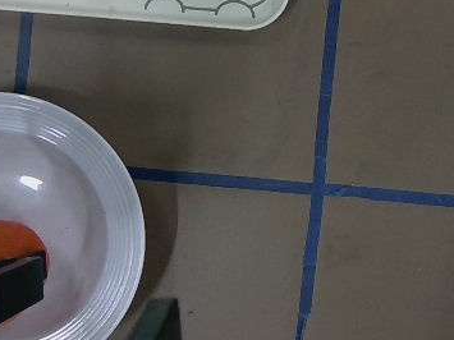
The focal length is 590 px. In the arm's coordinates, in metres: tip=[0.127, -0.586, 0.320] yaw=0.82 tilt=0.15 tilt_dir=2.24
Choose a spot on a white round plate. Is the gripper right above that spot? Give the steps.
White round plate: at (22, 161)
Where the gripper would land: (321, 181)
Gap right in the image ≈ -0.236 m
Gap up in the image ≈ 0.022 m
Image right, in the arm's axes = (cos(yaw), sin(yaw)) = (cos(0.82), sin(0.82)) = (0.682, 0.731)
Image up, in the arm's axes = (-sin(yaw), cos(yaw)) = (-0.731, 0.682)
Move = gap right × image right + gap up × image up = -0.236 × (0.682, 0.731) + 0.022 × (-0.731, 0.682) = (-0.177, -0.158) m
Goal = tip + move = (0.127, -0.586) + (-0.177, -0.158) = (-0.050, -0.744) m
Length of the move = √((-0.177)² + (-0.158)²) = 0.237 m
Lined up (within 0.02 m)? 0.237 ≥ 0.02, so no
